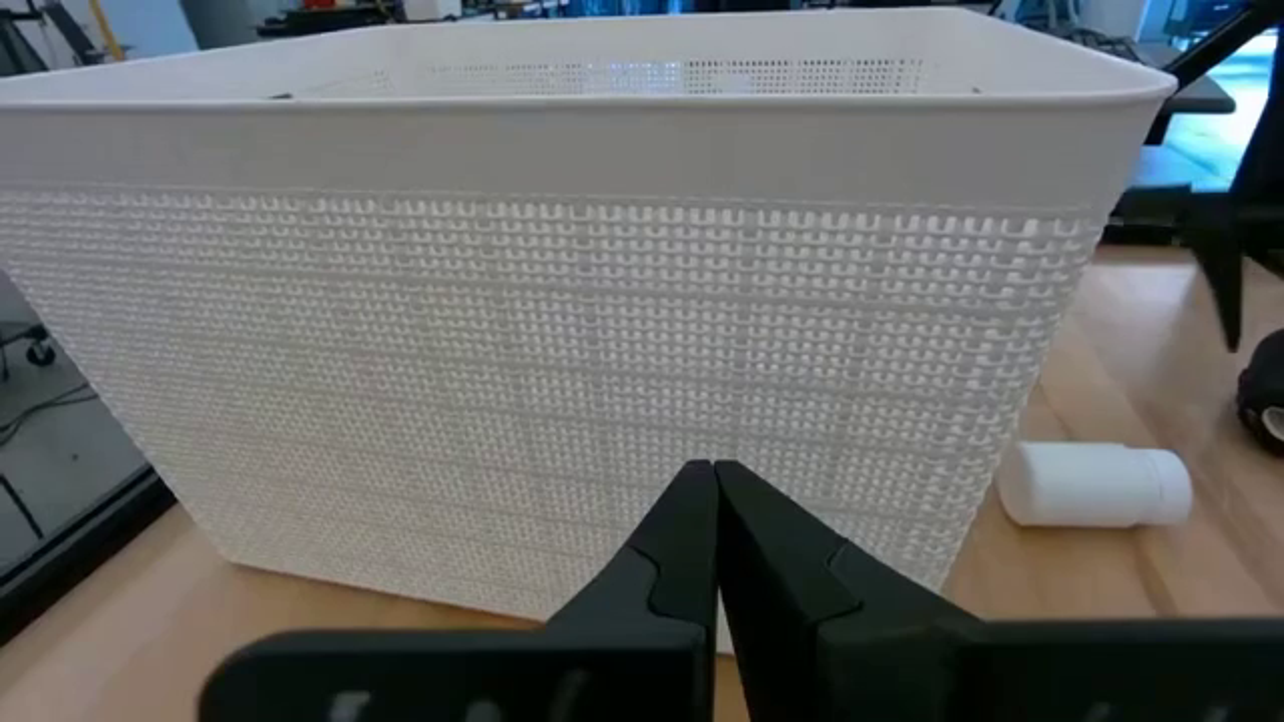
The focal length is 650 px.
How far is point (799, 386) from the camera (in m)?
0.17
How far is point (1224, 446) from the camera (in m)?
0.36
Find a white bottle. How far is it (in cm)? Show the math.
Location: (1072, 484)
Edges: (1094, 444), (1094, 526)
Size in the image = 526 - 444 = 82 px
Real size: about 3.8 cm
Depth = focal length * real size / size in the image = 650 * 3.8 / 82 = 30.1 cm
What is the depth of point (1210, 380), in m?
0.41
